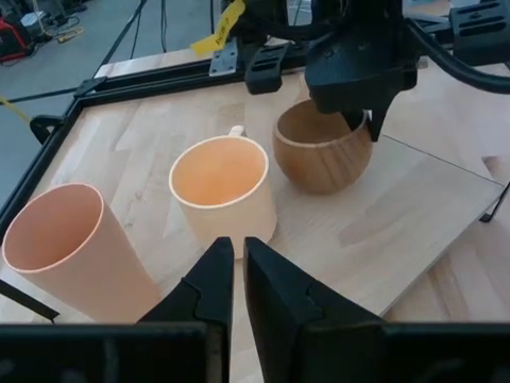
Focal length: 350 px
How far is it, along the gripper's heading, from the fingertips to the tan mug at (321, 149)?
~20.3 centimeters
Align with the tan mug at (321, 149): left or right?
right
